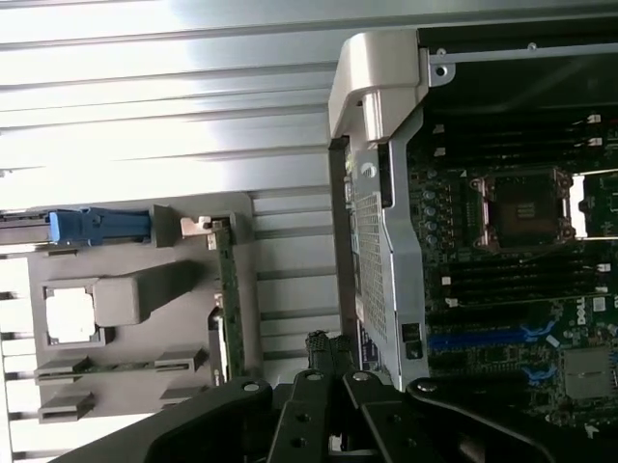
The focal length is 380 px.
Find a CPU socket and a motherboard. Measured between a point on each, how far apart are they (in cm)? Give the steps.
CPU socket: pixel (524, 216), depth ≈ 35.5 cm
Motherboard: pixel (514, 192), depth ≈ 35.4 cm
Offset across the image ≈ 2.5 cm
Depth offset = 35.5 − 35.4 = 0.1 cm
Total distance = √(offset across the image² + depth offset²) = √(2.5² + 0.1²) = 2.5 cm
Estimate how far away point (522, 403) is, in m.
0.361
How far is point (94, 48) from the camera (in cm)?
36.3
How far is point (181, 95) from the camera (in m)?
0.366
